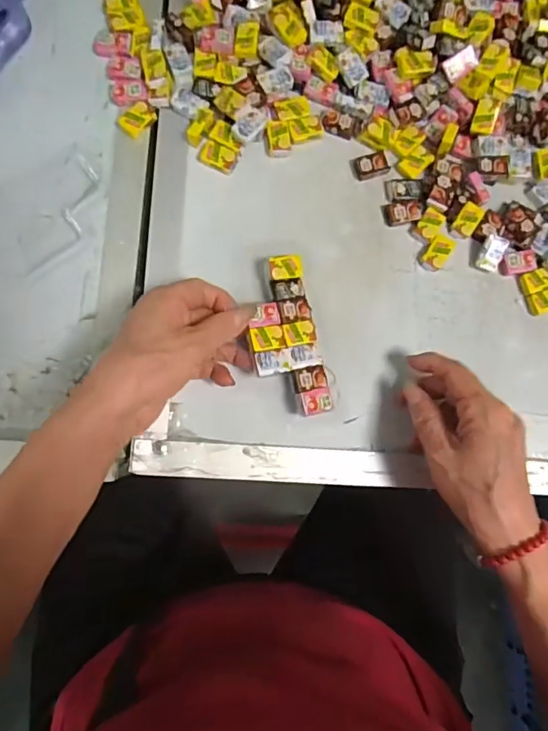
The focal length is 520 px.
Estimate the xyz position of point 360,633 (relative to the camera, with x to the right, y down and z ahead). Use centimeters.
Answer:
(6.5, 20.1, 39.1)

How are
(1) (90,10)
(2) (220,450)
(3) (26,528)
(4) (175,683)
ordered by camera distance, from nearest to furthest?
(3) (26,528), (4) (175,683), (2) (220,450), (1) (90,10)

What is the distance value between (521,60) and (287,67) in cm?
18.6

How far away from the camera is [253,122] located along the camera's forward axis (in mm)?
394

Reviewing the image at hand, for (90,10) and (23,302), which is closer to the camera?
(23,302)

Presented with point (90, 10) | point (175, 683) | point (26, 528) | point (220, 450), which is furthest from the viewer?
point (90, 10)

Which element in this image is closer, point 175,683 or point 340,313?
point 175,683

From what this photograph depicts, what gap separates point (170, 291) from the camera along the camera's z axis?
0.35 meters

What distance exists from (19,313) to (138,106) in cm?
18.1

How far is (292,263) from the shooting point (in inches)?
15.04

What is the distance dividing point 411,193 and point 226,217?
146mm

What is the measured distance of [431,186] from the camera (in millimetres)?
409

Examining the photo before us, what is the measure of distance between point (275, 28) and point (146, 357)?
284 mm

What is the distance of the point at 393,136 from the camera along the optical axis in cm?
40.6

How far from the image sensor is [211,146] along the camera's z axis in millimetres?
397

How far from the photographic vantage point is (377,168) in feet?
1.34

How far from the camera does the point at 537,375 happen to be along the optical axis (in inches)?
15.88

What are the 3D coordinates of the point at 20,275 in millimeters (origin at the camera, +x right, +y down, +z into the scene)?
(-185, -66, 380)

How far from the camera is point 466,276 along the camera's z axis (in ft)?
1.36

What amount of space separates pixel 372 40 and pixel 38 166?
274 millimetres

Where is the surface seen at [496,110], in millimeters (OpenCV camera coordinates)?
(171, -196, 401)

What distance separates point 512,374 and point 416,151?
0.19 m
